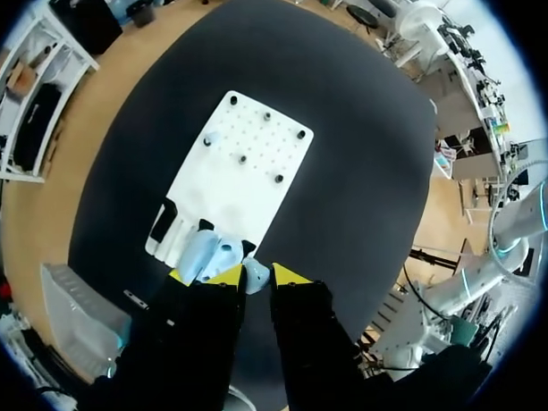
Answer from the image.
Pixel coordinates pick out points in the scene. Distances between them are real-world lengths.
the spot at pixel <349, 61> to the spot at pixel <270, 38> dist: 18.8 cm
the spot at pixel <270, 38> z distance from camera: 28.8 cm
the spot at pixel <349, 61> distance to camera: 32.0 cm
